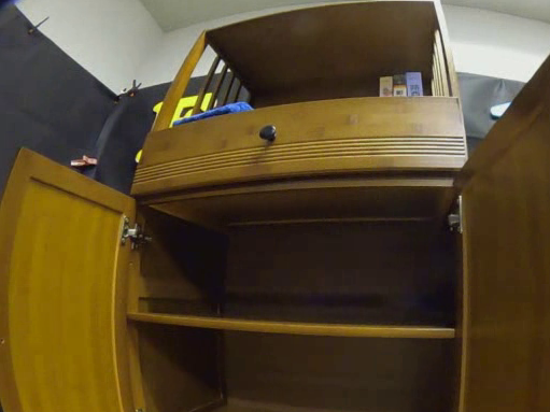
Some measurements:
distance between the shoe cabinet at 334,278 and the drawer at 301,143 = 36 cm.
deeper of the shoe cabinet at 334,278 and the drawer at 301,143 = The shoe cabinet.
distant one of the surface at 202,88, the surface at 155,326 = The surface at 202,88.
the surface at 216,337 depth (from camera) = 79 cm.
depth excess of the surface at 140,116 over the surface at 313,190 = 80 cm.
